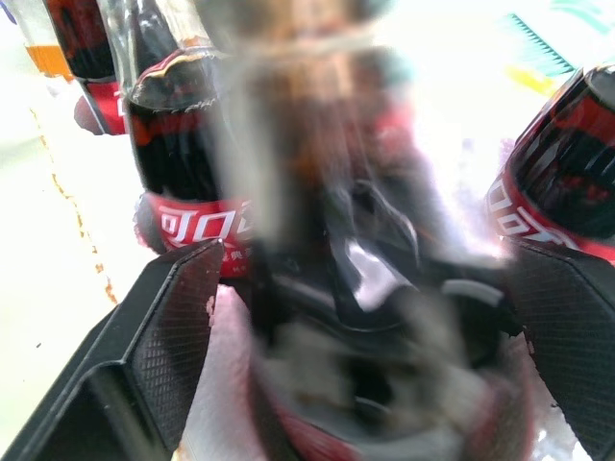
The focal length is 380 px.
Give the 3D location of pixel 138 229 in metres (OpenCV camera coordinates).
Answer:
(-0.050, 0.000, 0.114)

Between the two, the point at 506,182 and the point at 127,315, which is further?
the point at 506,182

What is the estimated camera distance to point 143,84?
9.8cm

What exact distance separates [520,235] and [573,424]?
0.046 m

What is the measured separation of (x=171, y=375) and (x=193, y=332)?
0.011 meters

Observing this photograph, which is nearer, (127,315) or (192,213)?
(127,315)

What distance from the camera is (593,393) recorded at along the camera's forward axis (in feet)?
0.219

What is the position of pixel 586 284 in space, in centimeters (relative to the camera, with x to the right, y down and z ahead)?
(5.0, 1.0, 6.6)

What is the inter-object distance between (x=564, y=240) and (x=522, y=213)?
1.4cm

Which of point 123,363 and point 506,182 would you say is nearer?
point 123,363

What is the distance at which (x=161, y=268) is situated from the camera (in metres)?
0.074

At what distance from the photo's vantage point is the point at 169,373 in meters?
0.066

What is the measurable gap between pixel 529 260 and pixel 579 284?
1.5cm

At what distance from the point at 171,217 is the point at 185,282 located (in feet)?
0.119

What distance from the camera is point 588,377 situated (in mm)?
67

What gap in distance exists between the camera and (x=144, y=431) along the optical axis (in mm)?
61

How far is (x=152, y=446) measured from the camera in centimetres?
6.4

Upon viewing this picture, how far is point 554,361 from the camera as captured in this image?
0.243 ft

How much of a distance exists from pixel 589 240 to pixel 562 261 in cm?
3.7

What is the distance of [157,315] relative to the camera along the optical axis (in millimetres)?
64

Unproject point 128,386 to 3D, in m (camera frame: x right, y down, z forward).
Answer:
(-0.027, 0.024, 0.057)
